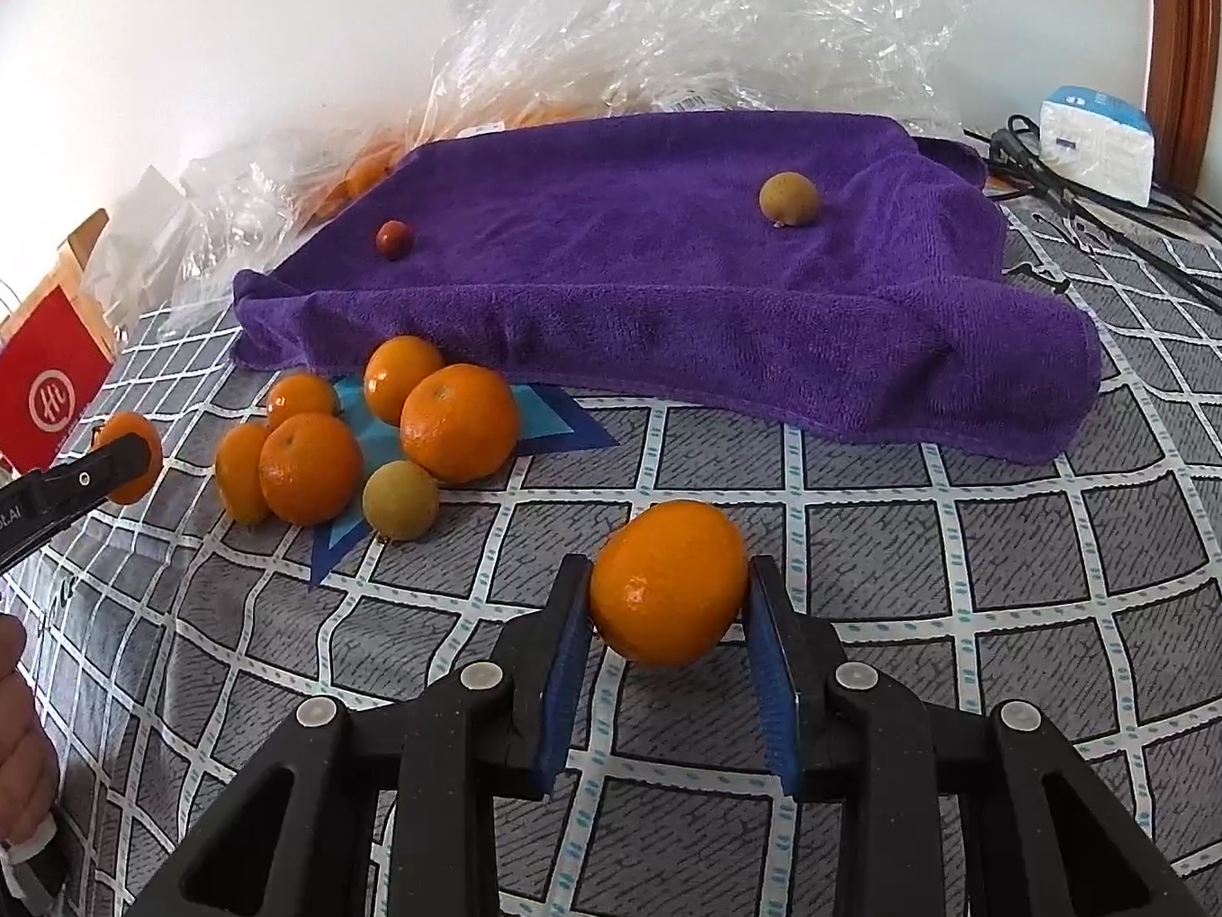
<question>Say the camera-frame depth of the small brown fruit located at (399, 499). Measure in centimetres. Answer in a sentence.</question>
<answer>The distance between the lens and the small brown fruit located at (399, 499) is 15.1 centimetres.</answer>
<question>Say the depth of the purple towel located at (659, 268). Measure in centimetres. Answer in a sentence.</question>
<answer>The distance between the lens and the purple towel located at (659, 268) is 23.4 centimetres.</answer>
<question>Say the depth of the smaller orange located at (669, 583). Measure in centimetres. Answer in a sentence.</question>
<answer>The distance between the lens and the smaller orange located at (669, 583) is 9.9 centimetres.</answer>
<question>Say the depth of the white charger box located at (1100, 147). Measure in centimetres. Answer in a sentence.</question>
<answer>The distance between the lens and the white charger box located at (1100, 147) is 25.3 centimetres.</answer>
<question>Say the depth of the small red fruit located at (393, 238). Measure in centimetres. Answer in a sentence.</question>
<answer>The distance between the lens and the small red fruit located at (393, 238) is 28.1 centimetres.</answer>
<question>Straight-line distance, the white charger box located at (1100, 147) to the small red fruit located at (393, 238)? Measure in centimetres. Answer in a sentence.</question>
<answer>The real-world distance between the white charger box located at (1100, 147) and the small red fruit located at (393, 238) is approximately 46.0 centimetres.</answer>
